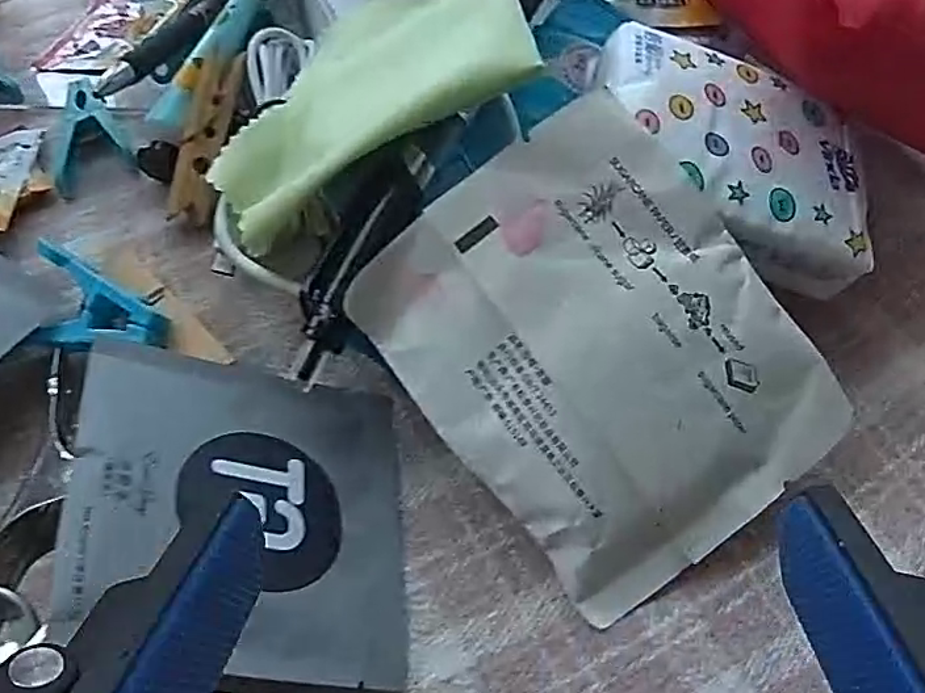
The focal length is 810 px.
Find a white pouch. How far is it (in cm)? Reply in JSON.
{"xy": [576, 320], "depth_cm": 16.5}
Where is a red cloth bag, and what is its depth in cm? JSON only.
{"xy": [846, 19], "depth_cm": 16.6}
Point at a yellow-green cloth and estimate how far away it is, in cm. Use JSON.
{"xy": [393, 66], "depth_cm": 19.3}
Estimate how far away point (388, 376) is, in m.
0.198
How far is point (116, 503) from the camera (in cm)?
14.0
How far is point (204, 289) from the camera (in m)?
0.218
